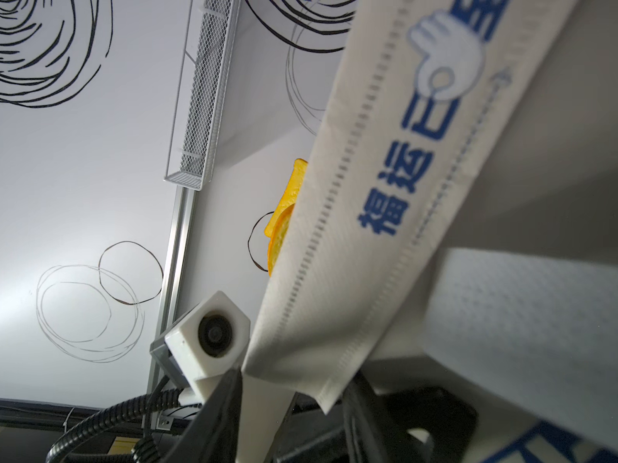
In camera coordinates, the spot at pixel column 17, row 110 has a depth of 36.4 centimeters.
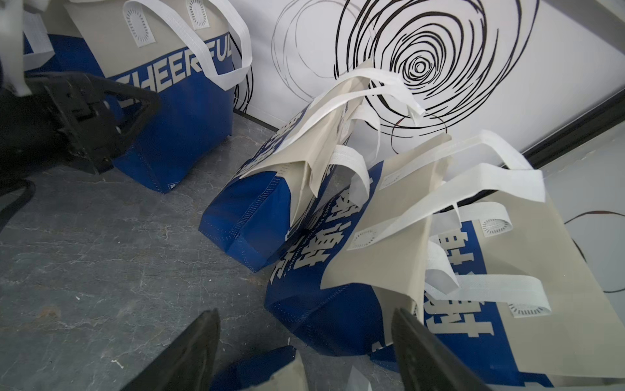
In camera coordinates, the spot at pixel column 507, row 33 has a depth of 35.4 centimeters.
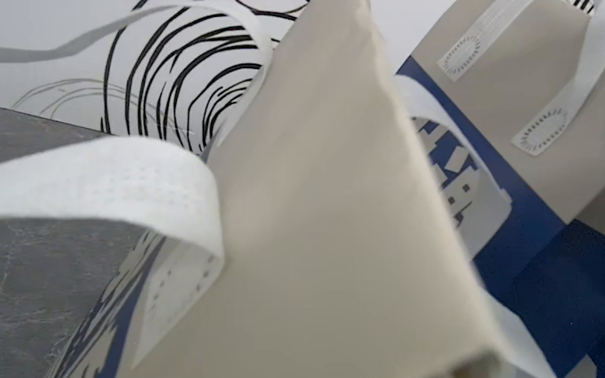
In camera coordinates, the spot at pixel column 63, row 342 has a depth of 32.7 centimeters.
